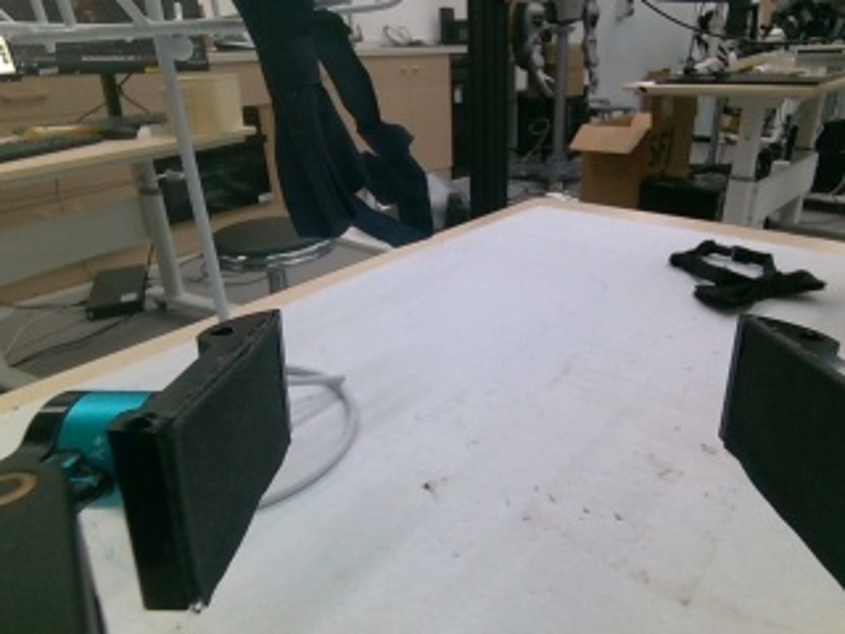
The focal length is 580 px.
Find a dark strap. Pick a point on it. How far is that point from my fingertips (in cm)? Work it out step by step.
Where the fingertips would meet: pixel (498, 354), depth ~ 11.4 cm
Dark strap: pixel (735, 291), depth ~ 44.9 cm
Ahead = object depth - fingertip depth = 44.9 - 11.4 = 33.5 cm
Right of the fingertips ~ 21.5 cm
Down from the fingertips ~ -2.7 cm
Distance = sqrt(ahead**2 + right**2 + down**2) = sqrt(33.5**2 + 21.5**2 + (-2.7)**2) = 39.9 cm
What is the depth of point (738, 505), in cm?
26.0
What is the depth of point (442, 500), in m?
0.269
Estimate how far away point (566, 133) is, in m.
3.755
